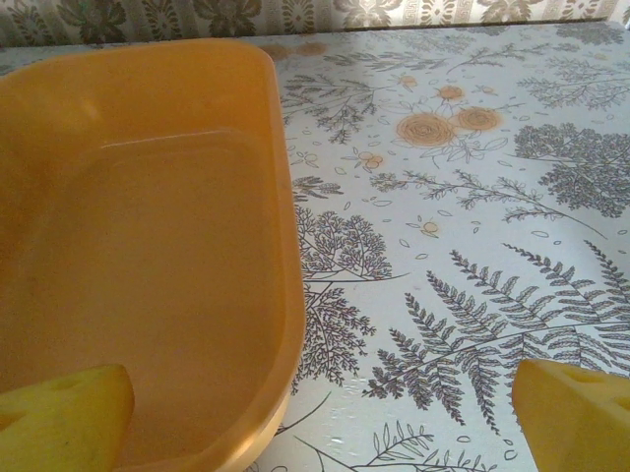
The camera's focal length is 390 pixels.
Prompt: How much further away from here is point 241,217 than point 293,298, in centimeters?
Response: 10.8

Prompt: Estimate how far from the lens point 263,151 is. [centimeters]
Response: 25.2

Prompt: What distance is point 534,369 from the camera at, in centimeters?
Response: 8.5

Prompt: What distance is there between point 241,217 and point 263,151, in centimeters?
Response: 5.5

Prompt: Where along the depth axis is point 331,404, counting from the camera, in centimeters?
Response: 15.7

